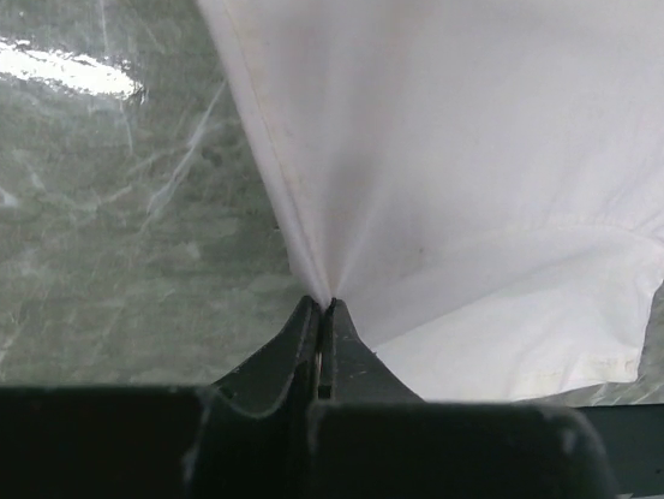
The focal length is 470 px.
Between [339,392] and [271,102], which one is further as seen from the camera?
[271,102]

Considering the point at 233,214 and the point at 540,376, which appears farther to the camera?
the point at 540,376

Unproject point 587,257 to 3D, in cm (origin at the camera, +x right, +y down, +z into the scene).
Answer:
(13.1, 0.4, 23.6)

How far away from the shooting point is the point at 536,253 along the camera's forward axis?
0.225 metres

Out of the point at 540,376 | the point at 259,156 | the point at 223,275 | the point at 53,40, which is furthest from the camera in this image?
the point at 540,376

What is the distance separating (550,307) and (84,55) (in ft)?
0.794

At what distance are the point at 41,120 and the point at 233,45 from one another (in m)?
0.066

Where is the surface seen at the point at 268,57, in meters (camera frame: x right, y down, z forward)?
(-0.021, -0.064, 0.156)

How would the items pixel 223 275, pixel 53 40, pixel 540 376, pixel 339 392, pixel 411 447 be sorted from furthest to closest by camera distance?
1. pixel 540 376
2. pixel 223 275
3. pixel 53 40
4. pixel 339 392
5. pixel 411 447

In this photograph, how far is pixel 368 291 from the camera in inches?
8.48

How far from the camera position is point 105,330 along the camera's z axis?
20.3 centimetres

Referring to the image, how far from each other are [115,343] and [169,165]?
0.291 ft

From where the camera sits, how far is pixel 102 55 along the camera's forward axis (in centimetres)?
14.6

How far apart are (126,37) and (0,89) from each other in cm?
4.2

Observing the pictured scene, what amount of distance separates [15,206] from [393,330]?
6.57 inches

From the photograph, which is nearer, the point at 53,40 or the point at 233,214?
the point at 53,40

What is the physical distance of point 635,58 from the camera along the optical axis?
182 millimetres

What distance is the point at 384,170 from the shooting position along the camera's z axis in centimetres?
18.5

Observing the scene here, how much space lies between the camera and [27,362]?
203 millimetres

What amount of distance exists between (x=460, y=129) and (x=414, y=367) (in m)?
0.133

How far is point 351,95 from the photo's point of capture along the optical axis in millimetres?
167

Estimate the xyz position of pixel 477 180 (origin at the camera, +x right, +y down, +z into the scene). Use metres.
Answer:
(0.062, -0.029, 0.198)

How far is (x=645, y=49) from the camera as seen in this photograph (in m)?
0.181
